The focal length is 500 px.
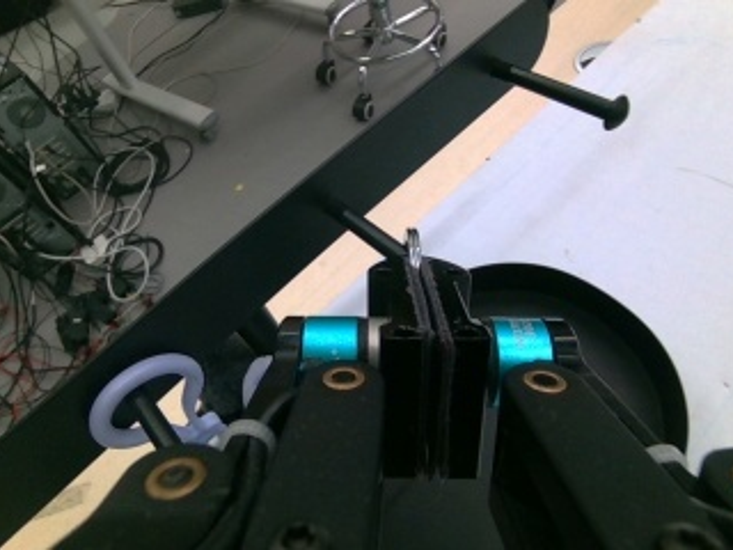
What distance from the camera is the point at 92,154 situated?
139.3 centimetres

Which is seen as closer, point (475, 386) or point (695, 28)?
point (475, 386)

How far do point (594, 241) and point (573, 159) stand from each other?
0.073 m

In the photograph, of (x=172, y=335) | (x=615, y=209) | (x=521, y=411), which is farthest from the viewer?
(x=615, y=209)

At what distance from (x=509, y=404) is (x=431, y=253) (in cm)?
27.3

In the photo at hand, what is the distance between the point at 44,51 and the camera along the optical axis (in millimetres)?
1958

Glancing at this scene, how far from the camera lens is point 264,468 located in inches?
2.44

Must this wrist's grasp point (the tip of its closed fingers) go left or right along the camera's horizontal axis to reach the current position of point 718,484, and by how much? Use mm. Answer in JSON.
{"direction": "right", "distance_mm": 30}

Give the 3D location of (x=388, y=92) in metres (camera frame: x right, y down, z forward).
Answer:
(0.061, -0.512, 1.395)

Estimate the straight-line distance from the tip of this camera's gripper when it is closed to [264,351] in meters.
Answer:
0.066

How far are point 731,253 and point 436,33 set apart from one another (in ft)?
4.185

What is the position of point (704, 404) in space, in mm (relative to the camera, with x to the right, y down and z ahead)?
(177, 68, 258)

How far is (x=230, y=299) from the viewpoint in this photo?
0.408 ft

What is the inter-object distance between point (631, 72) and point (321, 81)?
119.3cm

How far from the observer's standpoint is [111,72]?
150.3 cm

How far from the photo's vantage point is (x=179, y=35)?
71.27 inches

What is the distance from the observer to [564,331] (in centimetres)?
8.7

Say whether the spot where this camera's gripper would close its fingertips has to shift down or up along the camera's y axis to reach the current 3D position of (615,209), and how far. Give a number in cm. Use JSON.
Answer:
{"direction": "up", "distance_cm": 5.1}

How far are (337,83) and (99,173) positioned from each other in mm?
735

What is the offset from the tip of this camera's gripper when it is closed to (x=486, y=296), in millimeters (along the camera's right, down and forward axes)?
(65, 6, 194)

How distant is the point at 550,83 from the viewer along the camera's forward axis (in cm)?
13.7

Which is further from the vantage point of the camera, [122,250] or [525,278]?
[122,250]

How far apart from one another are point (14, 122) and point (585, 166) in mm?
1384

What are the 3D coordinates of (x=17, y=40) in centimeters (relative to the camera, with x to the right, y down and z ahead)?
(-144.4, -97.2, 203.9)

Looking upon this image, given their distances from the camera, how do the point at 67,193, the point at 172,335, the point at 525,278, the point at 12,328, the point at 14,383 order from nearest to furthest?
1. the point at 172,335
2. the point at 525,278
3. the point at 14,383
4. the point at 12,328
5. the point at 67,193

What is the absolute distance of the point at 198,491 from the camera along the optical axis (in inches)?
2.15

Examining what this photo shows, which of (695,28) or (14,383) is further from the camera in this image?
(14,383)
